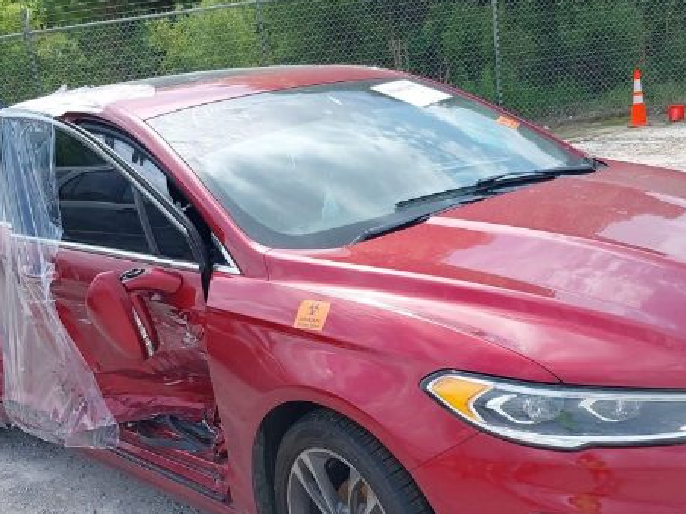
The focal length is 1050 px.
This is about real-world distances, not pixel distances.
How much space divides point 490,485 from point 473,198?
136 cm

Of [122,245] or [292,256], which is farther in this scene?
[122,245]

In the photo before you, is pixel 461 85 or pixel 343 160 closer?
pixel 343 160

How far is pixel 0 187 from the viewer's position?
4568 mm

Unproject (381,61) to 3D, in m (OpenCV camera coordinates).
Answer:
(0.55, -2.79, 15.40)

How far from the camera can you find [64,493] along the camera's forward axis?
15.0 feet

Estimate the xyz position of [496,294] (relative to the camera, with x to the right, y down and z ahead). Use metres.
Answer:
(0.41, 0.10, 2.77)

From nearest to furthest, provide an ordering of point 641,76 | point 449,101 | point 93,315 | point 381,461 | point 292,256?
point 381,461 → point 292,256 → point 93,315 → point 449,101 → point 641,76

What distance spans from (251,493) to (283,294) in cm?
66

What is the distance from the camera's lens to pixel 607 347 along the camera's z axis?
2523 mm

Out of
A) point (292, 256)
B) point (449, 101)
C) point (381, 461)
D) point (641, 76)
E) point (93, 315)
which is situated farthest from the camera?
point (641, 76)

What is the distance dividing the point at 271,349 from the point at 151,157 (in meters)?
0.99

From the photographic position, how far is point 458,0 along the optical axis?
15208 mm

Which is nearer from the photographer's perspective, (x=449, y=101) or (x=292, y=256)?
(x=292, y=256)

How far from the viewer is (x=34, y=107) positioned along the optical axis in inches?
177

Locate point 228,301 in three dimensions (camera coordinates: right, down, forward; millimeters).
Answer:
(-347, 138, 3220)

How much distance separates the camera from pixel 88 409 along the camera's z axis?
4034 mm

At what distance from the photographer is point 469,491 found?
8.25 ft

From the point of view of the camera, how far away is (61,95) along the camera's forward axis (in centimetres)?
461

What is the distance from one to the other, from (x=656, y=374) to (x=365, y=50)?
1325 cm

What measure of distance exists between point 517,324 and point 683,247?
68 centimetres

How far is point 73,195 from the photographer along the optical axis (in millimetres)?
4086

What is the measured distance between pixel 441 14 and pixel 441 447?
13278 mm
